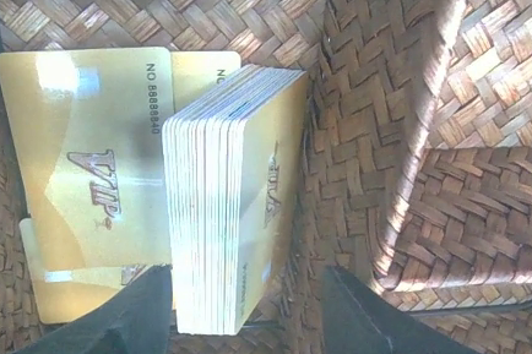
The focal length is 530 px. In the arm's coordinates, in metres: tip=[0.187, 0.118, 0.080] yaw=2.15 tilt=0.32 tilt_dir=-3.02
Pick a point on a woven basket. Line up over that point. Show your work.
Woven basket: at (516, 93)
Going straight down, the gripper lands at: (216, 230)
Error right in the picture ~ 0.127 m
Error up in the picture ~ 0.019 m
Picture right, in the arm's axes = (cos(yaw), sin(yaw)) = (cos(2.15), sin(2.15)) = (-0.547, 0.837)
Picture up, in the arm's axes = (-sin(yaw), cos(yaw)) = (-0.837, -0.547)
Move = error right * picture right + error up * picture up = 0.127 * (-0.547, 0.837) + 0.019 * (-0.837, -0.547) = (-0.085, 0.096) m
Target = tip + move = (0.187, 0.118) + (-0.085, 0.096) = (0.102, 0.214) m
Distance to move = sqrt((-0.085)**2 + 0.096**2) = 0.128 m
Lined up before moving (within 0.02 m)? 0.128 >= 0.02, so no
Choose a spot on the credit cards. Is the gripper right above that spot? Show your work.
Credit cards: at (228, 203)
Going straight down, the gripper lands at: (216, 230)
Error right in the picture ~ 0.004 m
Error up in the picture ~ 0.009 m
Picture right, in the arm's axes = (cos(yaw), sin(yaw)) = (cos(2.15), sin(2.15)) = (-0.547, 0.837)
Picture up, in the arm's axes = (-sin(yaw), cos(yaw)) = (-0.837, -0.547)
Move = error right * picture right + error up * picture up = 0.004 * (-0.547, 0.837) + 0.009 * (-0.837, -0.547) = (-0.010, -0.002) m
Target = tip + move = (0.187, 0.118) + (-0.010, -0.002) = (0.177, 0.116) m
Distance to move = sqrt((-0.010)**2 + (-0.002)**2) = 0.010 m
Lined up (within 0.02 m)? 0.010 < 0.02, so yes
